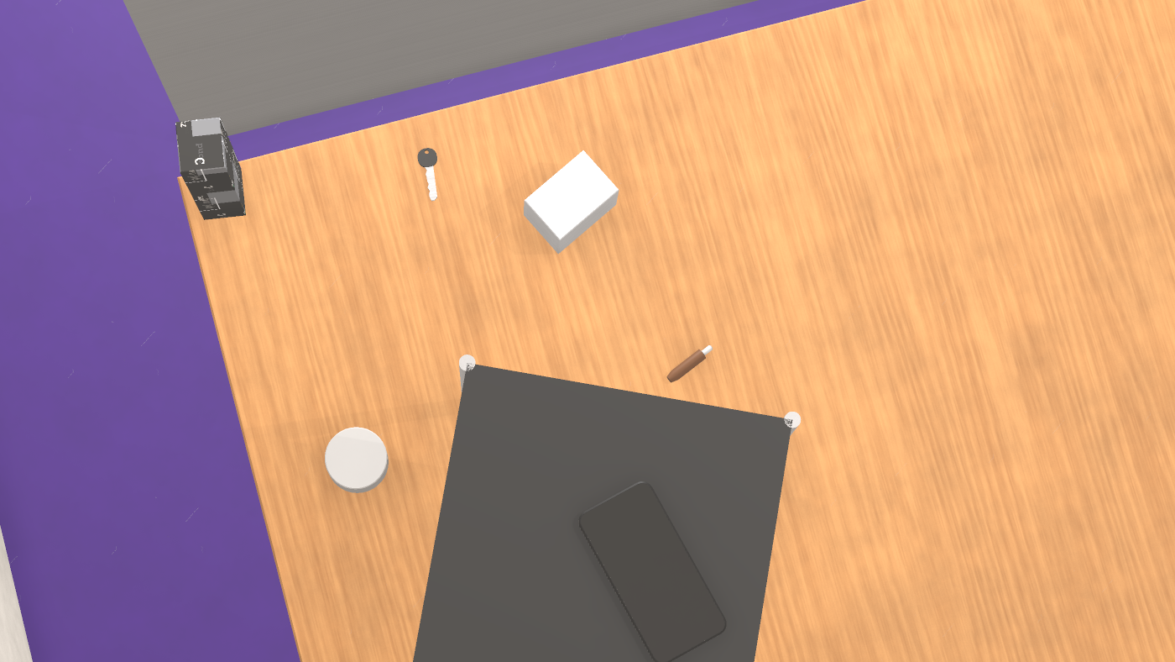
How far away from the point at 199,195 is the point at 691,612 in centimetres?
60.6

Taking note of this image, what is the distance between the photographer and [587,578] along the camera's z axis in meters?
2.231

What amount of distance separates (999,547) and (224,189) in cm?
79.7

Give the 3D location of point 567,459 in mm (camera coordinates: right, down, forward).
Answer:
(-17, 110, 2248)

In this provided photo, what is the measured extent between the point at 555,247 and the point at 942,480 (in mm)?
429

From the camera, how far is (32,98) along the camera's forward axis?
3167 mm

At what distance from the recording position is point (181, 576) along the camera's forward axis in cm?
307.4

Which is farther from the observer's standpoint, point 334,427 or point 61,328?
point 61,328

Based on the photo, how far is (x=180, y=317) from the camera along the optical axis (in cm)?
312.7

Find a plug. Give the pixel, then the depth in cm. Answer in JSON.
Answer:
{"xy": [688, 364], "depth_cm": 250.4}

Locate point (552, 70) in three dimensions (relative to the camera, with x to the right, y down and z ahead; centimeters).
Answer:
(-4.2, -31.5, 319.5)

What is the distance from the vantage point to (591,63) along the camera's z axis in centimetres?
319.8

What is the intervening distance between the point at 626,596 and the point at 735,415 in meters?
0.182

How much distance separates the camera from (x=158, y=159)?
3.159 meters

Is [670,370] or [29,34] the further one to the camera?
[29,34]

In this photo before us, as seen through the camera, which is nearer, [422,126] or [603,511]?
[603,511]

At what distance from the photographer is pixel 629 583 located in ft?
7.296

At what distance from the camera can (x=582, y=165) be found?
2.479 m

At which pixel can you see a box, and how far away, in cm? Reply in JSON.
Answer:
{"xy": [571, 202], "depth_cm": 247.3}
